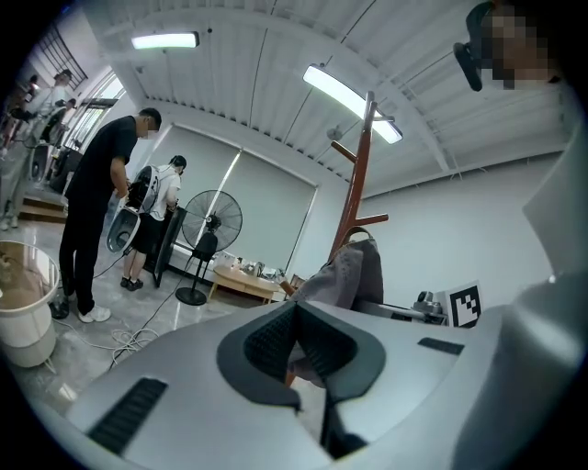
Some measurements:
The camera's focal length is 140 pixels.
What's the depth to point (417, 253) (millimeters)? 1526 millimeters
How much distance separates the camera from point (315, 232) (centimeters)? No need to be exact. 274 centimeters
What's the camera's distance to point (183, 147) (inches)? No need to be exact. 79 inches
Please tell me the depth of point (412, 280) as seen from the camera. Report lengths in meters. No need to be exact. 1.47 meters
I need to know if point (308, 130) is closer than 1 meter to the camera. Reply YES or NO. NO
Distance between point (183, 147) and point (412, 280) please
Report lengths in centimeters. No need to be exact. 442 centimeters
